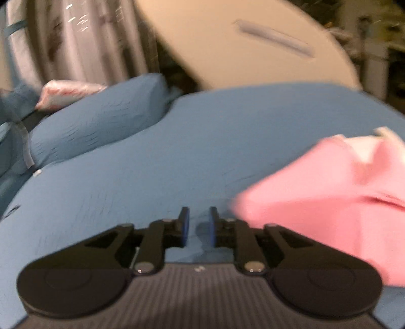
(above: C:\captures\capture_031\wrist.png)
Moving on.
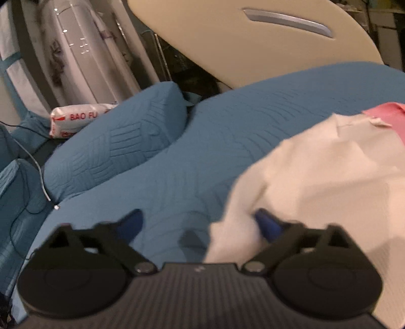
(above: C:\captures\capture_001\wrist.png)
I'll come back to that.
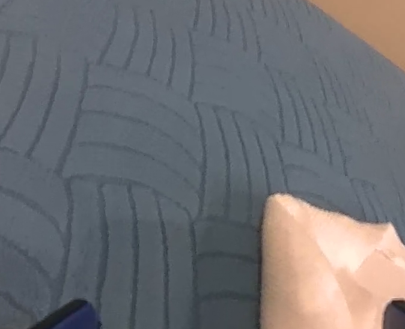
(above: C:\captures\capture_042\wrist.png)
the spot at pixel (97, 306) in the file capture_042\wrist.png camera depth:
16.3cm
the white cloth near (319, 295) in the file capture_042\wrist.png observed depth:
19.4cm
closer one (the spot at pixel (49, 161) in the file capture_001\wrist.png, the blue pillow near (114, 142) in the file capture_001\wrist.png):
The blue pillow near (114, 142) in the file capture_001\wrist.png
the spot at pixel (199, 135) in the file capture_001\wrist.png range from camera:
36.3cm
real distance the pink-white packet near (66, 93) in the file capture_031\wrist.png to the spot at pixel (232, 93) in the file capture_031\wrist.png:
71.4cm
